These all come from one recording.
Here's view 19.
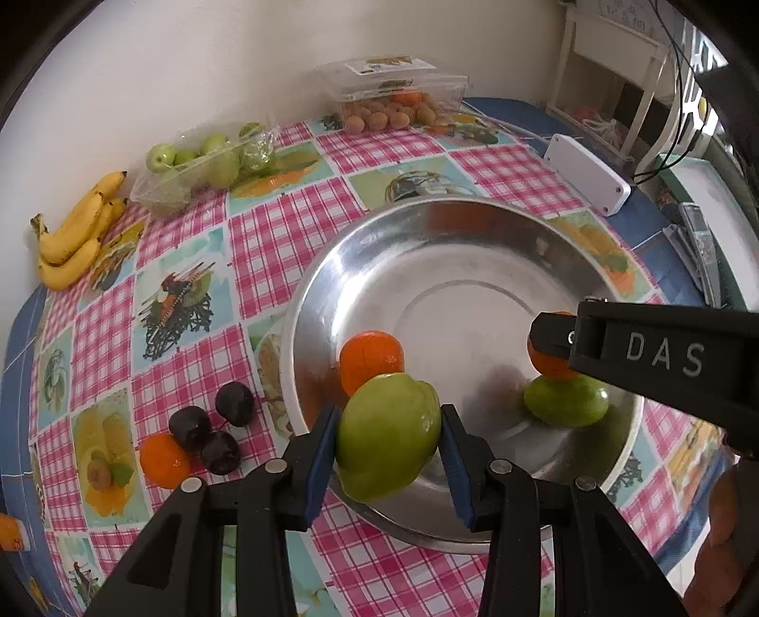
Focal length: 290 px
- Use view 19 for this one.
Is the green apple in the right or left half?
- left
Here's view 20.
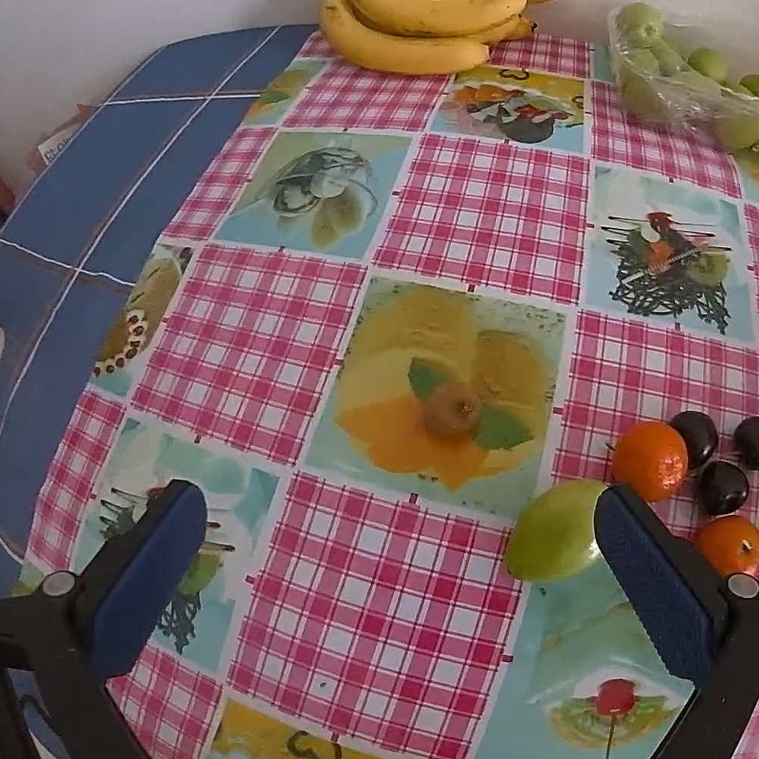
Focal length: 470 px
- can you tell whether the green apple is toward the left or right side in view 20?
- right
